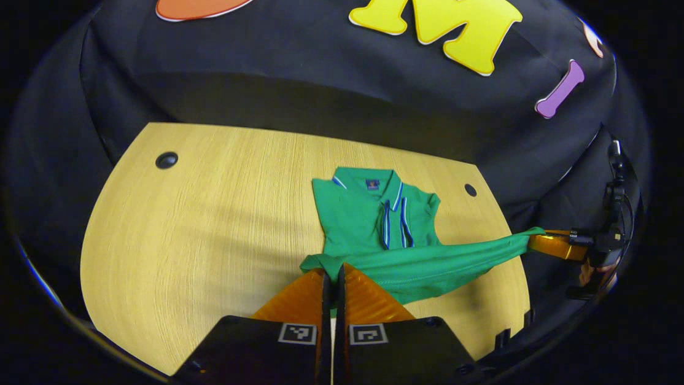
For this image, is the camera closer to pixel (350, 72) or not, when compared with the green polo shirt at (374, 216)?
Yes.

